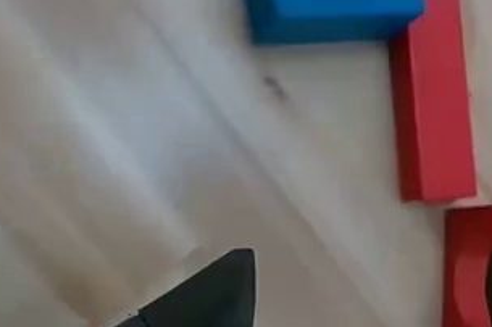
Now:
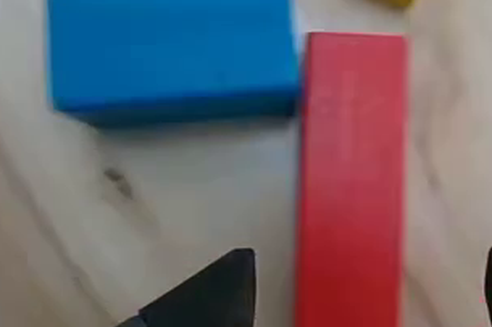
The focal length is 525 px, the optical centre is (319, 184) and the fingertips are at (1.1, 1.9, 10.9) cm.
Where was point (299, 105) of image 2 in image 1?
[398, 33]
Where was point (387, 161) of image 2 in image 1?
[457, 71]
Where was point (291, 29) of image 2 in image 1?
out of view
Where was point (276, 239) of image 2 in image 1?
[379, 130]
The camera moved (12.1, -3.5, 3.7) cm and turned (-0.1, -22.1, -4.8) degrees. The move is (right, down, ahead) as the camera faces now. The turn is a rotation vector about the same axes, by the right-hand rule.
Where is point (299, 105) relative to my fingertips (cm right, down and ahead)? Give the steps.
Match in image 1: (398, 33)
Lens distortion: small
Corrected for the turn = (398, 33) rotated by (0.1, 22.1, 4.8) degrees = (646, 26)
Disparity in x = 646 - 299 = 347 px
Pixels from centre = 646 - 319 = 327 px
Depth = (focal length × move right - pixels from centre × move ahead) / disparity = (525 × 12.1 - 327 × 3.7) / 347 = (6352.5 - 1209.9) / 347 = 5142.6 / 347 = 14.8 cm
Right of the camera = (x - centre x) × depth / focal length = (299 - 319) × 14.8 / 525 = -0.6 cm
Down from the camera = (y - centre y) × depth / focal length = (105 - 184) × 14.8 / 525 = -2.2 cm
From the fingertips = (right, down, depth) - fingertips = (-0.6, -2.2, 14.8) - (1.1, 1.9, 10.9) = (-1.7, -4.1, 3.9) cm
Between the fingers? no
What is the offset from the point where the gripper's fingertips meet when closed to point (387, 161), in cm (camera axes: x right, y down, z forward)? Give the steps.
Match in image 1: (457, 71)
Lens distortion: small
Corrected for the turn = (457, 71) rotated by (0.1, 22.1, 4.8) degrees = (724, 70)
Disparity in x = 724 - 387 = 337 px
Pixels from centre = 724 - 319 = 405 px
Depth = (focal length × move right - pixels from centre × move ahead) / disparity = (525 × 12.1 - 405 × 3.7) / 337 = (6352.5 - 1498.5) / 337 = 4854 / 337 = 14.4 cm
Right of the camera = (x - centre x) × depth / focal length = (387 - 319) × 14.4 / 525 = 1.9 cm
Down from the camera = (y - centre y) × depth / focal length = (161 - 184) × 14.4 / 525 = -0.6 cm
From the fingertips = (right, down, depth) - fingertips = (1.9, -0.6, 14.4) - (1.1, 1.9, 10.9) = (0.8, -2.5, 3.5) cm
Between the fingers? no
